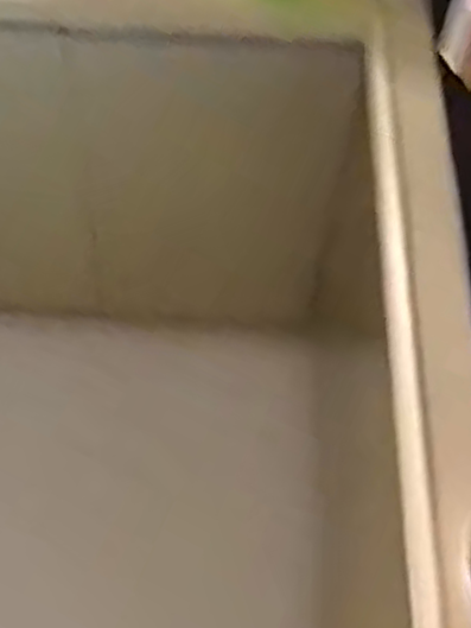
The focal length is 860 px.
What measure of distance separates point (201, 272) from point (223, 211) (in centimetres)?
15.6

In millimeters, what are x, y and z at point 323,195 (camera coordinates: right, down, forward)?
(134, -183, 1325)

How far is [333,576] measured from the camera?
124.3 cm

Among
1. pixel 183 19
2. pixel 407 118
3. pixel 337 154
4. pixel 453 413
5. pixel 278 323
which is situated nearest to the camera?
pixel 453 413

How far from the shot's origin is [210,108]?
1267 mm

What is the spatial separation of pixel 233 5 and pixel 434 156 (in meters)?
0.401

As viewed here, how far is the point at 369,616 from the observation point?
1190 mm

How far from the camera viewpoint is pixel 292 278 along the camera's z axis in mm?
1463

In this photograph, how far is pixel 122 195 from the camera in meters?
1.461

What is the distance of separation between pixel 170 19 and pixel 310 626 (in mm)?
851

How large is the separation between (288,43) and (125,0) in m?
0.229

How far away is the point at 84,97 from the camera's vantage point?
4.245 ft

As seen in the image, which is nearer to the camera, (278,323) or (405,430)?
(405,430)

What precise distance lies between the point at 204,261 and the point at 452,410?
85.2 centimetres

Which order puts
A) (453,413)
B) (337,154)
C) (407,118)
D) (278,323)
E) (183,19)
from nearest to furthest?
(453,413), (407,118), (183,19), (337,154), (278,323)

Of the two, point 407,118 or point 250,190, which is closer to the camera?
point 407,118

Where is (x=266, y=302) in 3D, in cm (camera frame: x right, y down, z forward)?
(5.3, -2.2, 151.7)

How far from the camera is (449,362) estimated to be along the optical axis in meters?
0.738

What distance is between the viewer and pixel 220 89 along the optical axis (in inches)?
48.72

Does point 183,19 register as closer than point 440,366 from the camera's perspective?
No

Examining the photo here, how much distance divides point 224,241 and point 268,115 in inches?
10.93

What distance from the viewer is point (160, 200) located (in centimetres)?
144.4

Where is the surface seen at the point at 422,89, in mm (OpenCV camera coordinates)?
(200, -240, 917)
